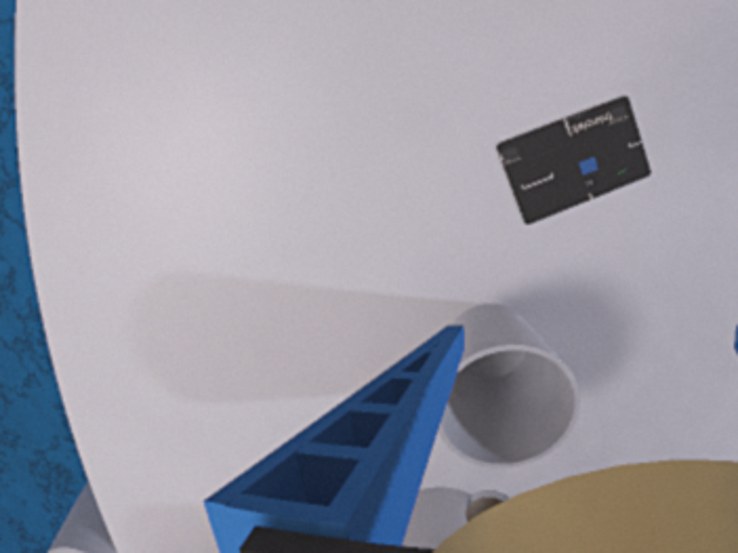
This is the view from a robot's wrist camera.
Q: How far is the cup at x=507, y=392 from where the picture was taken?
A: 37.7 cm
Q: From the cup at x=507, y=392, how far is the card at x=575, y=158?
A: 15.2 cm
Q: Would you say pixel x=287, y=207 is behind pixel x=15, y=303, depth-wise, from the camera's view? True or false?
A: False
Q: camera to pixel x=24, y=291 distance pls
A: 119.4 cm
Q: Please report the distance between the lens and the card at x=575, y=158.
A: 34.2 cm
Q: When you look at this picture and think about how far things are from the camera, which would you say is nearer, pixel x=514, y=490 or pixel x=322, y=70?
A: Pixel x=322, y=70
